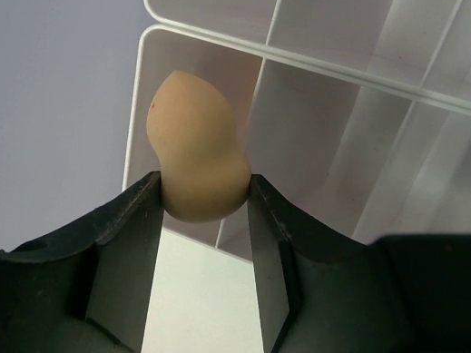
Input: How much is the width of the peach egg-shaped sponge? Measure in millimeters.
Output: ~31 mm
Input: Before I go further, how long is the peach egg-shaped sponge? Measure in millimeters.
Output: ~61 mm
Input: Estimate the true distance between the peach egg-shaped sponge near (206,171) and the white compartment box near (353,37). Measure in millimeters.
Output: ~105 mm
Input: ok so the white compartment box near (353,37) and the peach egg-shaped sponge, which one is further away from the camera in this shot
Output: the white compartment box
